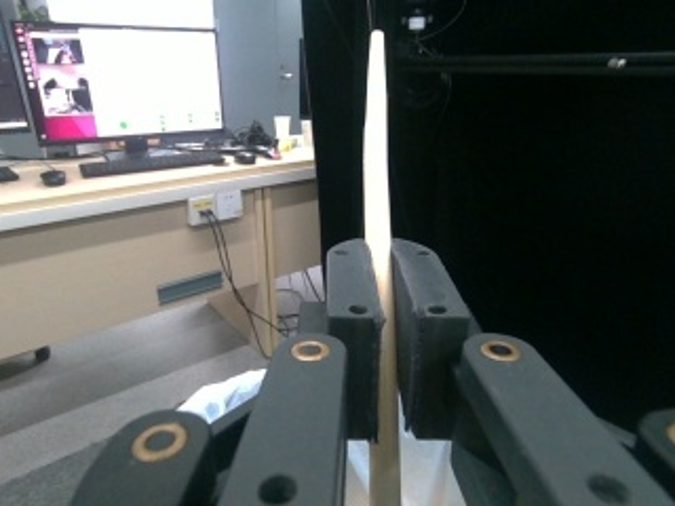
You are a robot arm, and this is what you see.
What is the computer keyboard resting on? The desk
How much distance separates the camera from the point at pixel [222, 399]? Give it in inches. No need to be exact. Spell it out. nine inches
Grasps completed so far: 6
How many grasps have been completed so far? 6 grasps
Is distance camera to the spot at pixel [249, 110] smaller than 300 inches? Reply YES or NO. YES
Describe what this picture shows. A dark robot gripper holds a long pale stick upright in an office, with a desk and a lit computer monitor on the left and a black backdrop on the right.
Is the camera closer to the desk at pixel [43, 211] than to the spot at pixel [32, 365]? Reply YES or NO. YES
